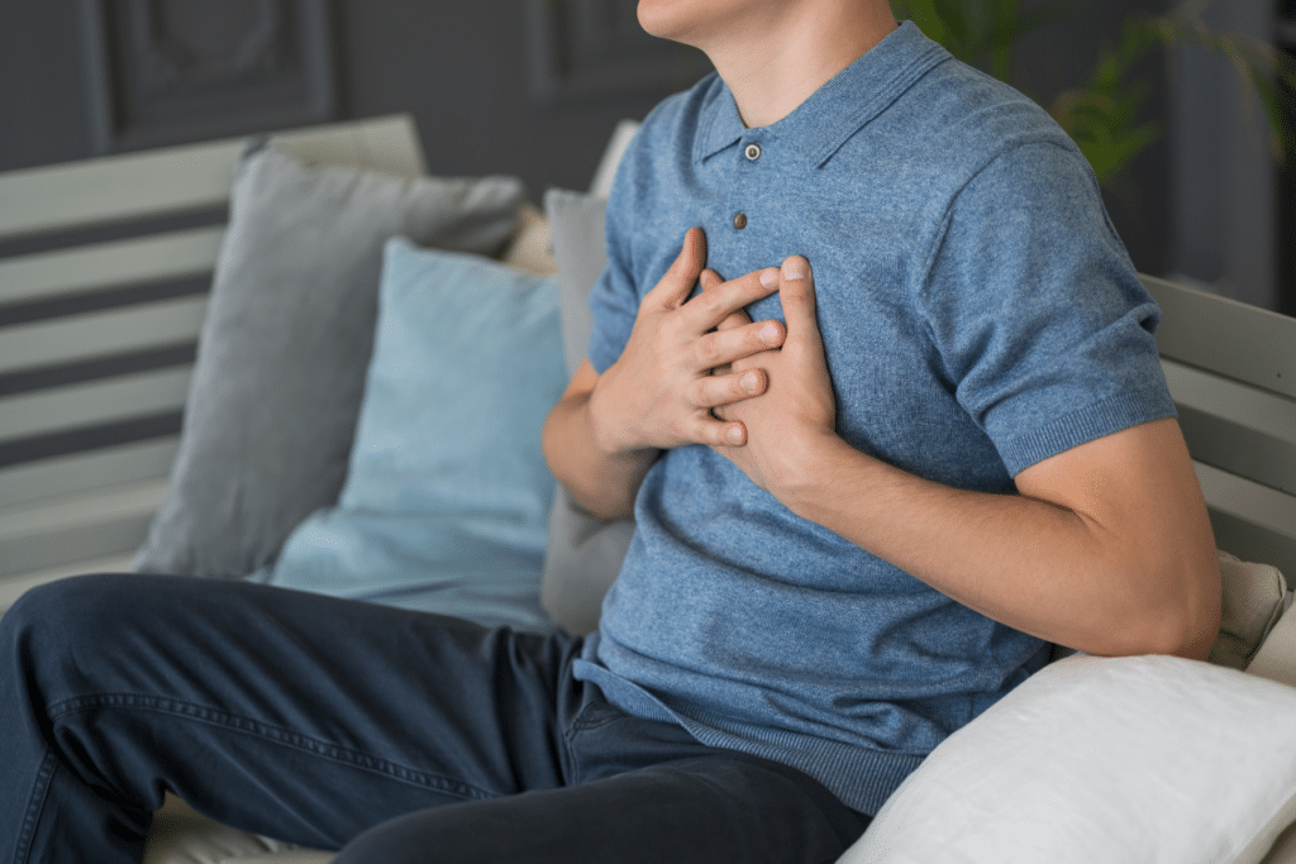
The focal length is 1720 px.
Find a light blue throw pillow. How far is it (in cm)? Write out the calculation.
Location: (443, 448)
Edges: (409, 607), (486, 262)
Apparent size = sqrt((486 - 409)**2 + (607 - 262)**2) = 353 px
Actual size ~ 35.8 cm
Depth = focal length * actual size / apparent size = 1720 * 35.8 / 353 = 174.4 cm
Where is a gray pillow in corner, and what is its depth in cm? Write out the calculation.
Location: (572, 528)
Edges: (576, 194), (580, 633)
Apparent size = sqrt((580 - 576)**2 + (633 - 194)**2) = 439 px
Actual size ~ 40.1 cm
Depth = focal length * actual size / apparent size = 1720 * 40.1 / 439 = 157.1 cm
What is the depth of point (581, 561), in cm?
154.1
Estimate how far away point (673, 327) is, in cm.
123.3
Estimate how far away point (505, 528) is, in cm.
170.3
